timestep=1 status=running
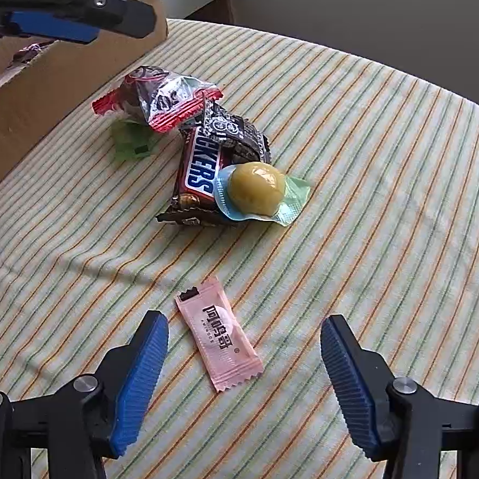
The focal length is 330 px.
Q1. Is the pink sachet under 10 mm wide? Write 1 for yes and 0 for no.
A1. 0

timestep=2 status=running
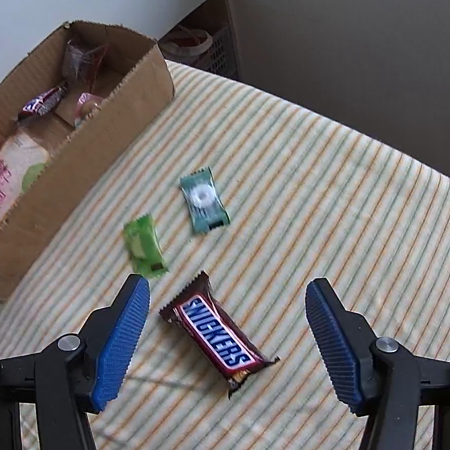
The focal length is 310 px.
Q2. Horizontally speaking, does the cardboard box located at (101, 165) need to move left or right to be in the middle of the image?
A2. right

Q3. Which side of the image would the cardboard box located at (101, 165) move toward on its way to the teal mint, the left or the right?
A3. right

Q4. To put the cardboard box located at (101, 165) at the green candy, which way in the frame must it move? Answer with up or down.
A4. down

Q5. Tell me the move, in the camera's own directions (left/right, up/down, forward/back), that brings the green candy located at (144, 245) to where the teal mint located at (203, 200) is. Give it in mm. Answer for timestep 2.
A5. right 44, up 32 and forward 7

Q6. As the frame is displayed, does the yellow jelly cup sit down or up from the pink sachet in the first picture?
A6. up

